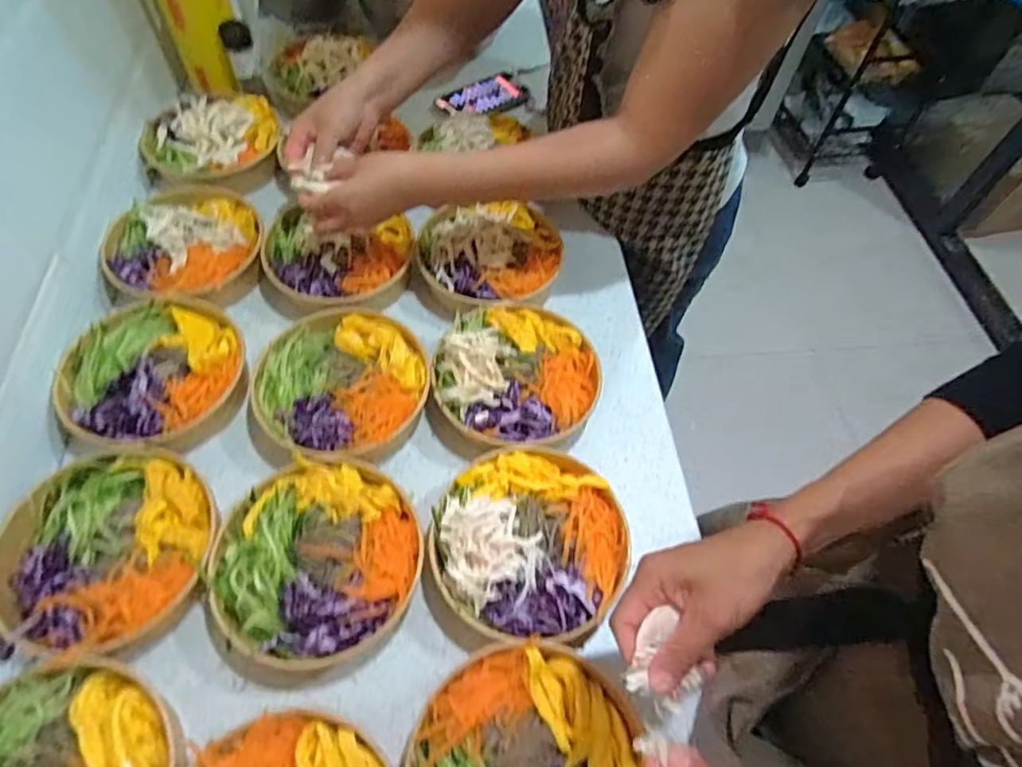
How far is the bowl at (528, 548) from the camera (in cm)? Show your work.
Opposite edges: (427, 547), (631, 548)
True size ≈ 18.5 cm
Size in the image = √((631 - 427)² + (548 - 547)²) = 204 px
Focal length ≈ 600 px
Distance from the camera = focal length × true size / size in the image = 600 × 18.5 / 204 = 54.4 cm
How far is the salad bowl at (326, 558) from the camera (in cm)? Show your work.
Opposite edges: (299, 457), (299, 684)
True size ≈ 19.8 cm
Size in the image = 684 - 457 = 227 px
Distance from the camera = focal length × true size / size in the image = 600 × 19.8 / 227 = 52.3 cm
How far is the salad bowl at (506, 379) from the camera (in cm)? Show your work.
Opposite edges: (431, 379), (602, 379)
True size ≈ 17.9 cm
Size in the image = 602 - 431 = 171 px
Distance from the camera = focal length × true size / size in the image = 600 × 17.9 / 171 = 62.8 cm
